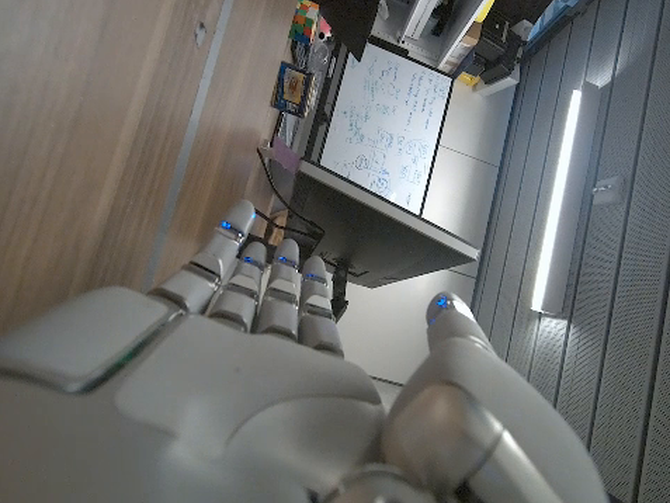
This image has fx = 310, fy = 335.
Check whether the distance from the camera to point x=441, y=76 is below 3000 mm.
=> yes
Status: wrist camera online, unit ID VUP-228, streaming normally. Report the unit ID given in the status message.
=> The unit ID is VUP-228.
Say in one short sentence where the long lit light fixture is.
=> The long lit light fixture is on the grey panelled ceiling.
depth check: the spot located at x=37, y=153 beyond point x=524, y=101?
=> no
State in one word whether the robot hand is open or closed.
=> Open
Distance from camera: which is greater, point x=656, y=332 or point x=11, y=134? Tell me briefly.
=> I think point x=656, y=332.
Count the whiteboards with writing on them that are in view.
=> There is one whiteboard with writing on it.
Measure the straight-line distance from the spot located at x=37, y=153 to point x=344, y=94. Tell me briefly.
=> My estimate is 2148 mm.
